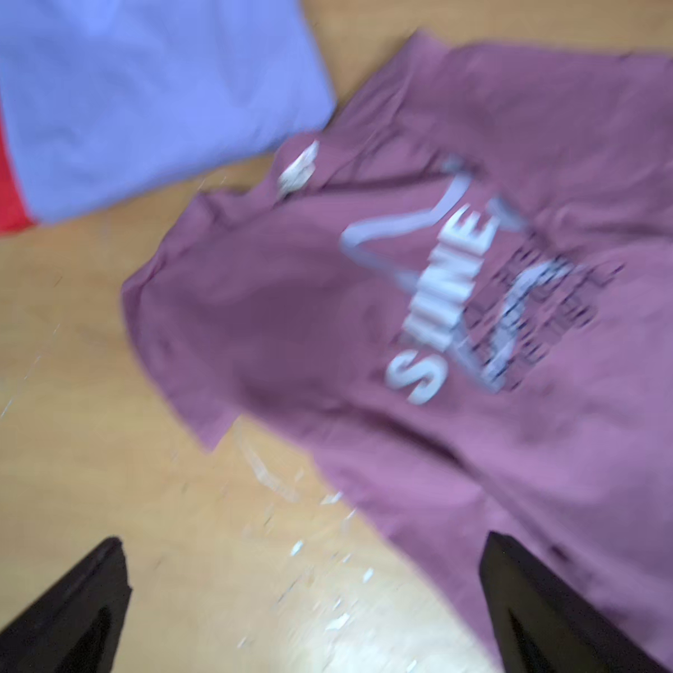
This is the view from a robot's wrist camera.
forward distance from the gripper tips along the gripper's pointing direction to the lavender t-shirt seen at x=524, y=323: 0.15 m
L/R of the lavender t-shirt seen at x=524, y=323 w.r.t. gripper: right
